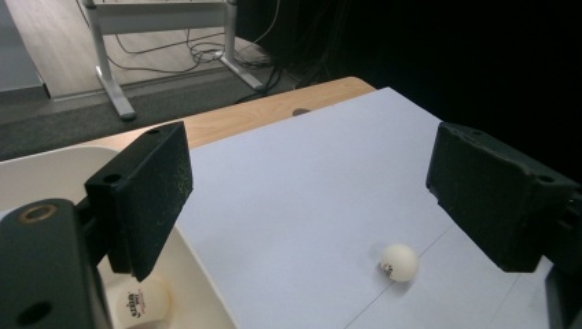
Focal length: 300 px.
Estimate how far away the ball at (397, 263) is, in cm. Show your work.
Physical span ≈ 4.1 cm
Opposite edges: (393, 281), (403, 244)
Span in the image = √((403 - 393)² + (281 - 244)²) = 38 px
Depth = focal length · physical span / span in the image = 300 · 4.1 / 38 = 32.4 cm
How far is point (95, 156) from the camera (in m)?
0.202
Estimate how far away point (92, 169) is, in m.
0.206
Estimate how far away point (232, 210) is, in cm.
36.3
